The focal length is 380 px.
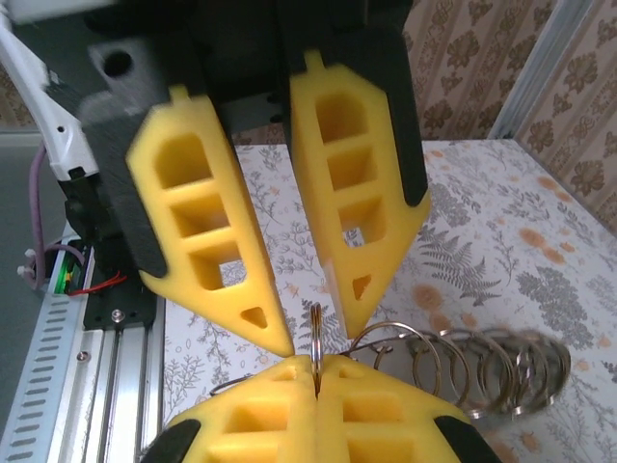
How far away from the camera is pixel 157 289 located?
3.32 inches

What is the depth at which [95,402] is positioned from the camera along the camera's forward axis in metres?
0.353

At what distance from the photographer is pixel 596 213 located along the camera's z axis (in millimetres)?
690

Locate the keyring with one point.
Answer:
(314, 327)

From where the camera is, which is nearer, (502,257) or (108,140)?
(108,140)

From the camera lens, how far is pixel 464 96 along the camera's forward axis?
794 mm

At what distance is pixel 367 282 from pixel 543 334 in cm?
48.1

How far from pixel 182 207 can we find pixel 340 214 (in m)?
0.036

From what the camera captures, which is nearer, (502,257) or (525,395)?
(525,395)

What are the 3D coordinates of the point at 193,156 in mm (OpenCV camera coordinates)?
(-27, -17, 87)

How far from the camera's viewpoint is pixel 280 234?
53.2 centimetres

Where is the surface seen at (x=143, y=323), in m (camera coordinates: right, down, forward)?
(-0.184, 0.101, 0.410)

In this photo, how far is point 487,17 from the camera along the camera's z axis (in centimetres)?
68.1

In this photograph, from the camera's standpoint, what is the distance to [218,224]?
0.098 m

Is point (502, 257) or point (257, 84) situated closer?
point (257, 84)

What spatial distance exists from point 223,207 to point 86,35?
0.147ft

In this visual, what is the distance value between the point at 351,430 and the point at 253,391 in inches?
0.86

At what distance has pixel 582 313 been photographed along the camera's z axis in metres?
0.498
